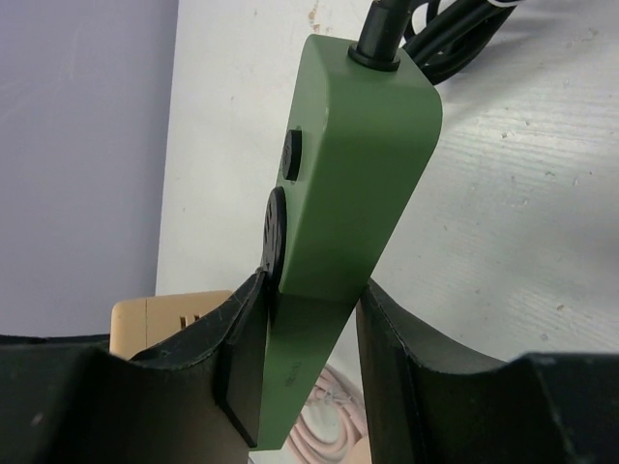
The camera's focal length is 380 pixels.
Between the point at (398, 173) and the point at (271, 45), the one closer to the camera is the point at (398, 173).
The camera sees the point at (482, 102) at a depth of 22.2 centimeters.
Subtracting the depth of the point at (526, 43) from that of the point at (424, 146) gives -11.3 centimeters.
